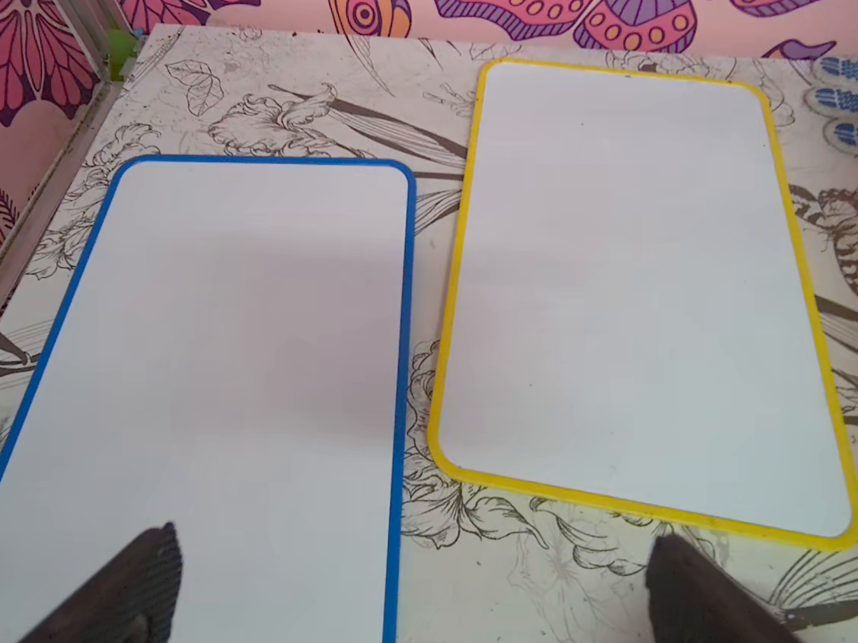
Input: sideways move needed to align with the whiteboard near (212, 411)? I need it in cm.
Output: Left by 11.0cm.
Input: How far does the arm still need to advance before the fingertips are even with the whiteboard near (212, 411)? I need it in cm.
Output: Around 15.7cm.
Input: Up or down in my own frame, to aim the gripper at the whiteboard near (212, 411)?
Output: Down.
